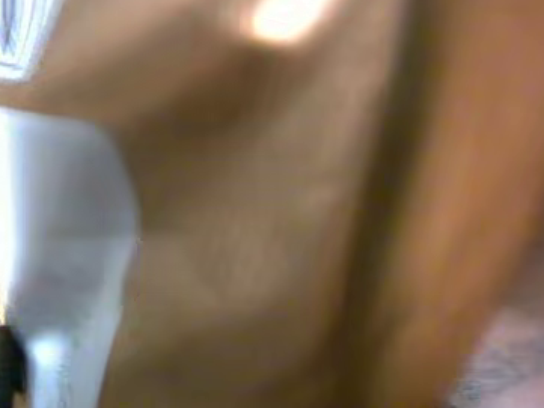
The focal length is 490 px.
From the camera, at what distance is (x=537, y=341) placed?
4.38 inches

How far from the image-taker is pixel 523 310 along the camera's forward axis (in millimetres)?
111

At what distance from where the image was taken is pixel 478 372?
0.379ft

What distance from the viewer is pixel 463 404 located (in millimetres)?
118

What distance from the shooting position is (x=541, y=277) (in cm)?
10.9

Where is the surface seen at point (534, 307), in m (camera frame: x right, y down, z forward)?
(0.052, 0.021, 0.110)

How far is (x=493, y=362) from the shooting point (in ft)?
0.376

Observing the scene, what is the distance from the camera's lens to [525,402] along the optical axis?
11.4 centimetres

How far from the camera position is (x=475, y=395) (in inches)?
4.60

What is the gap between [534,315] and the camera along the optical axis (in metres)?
0.110
